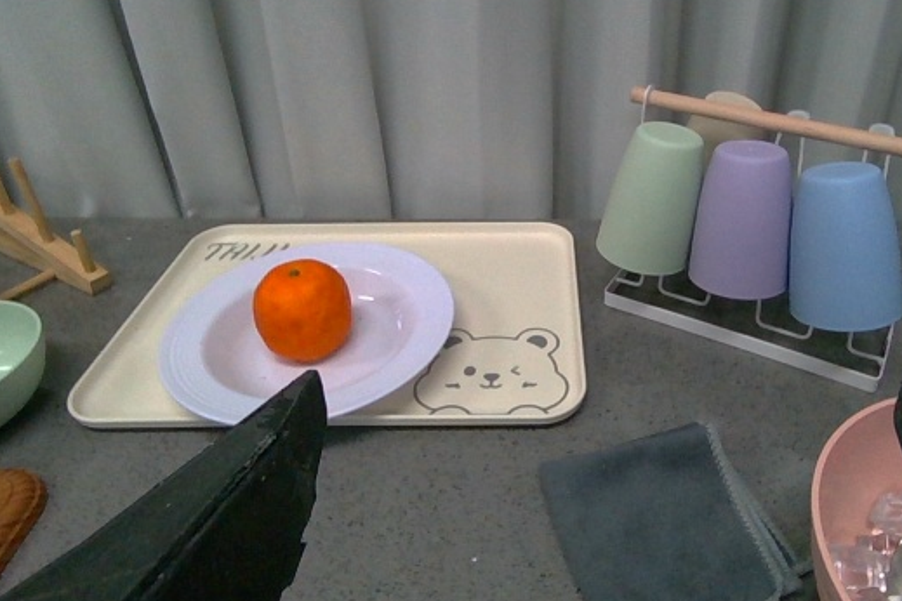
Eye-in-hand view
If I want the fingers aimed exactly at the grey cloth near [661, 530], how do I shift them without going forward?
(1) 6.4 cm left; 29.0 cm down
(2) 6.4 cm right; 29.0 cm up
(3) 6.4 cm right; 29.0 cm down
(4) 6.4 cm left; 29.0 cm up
3
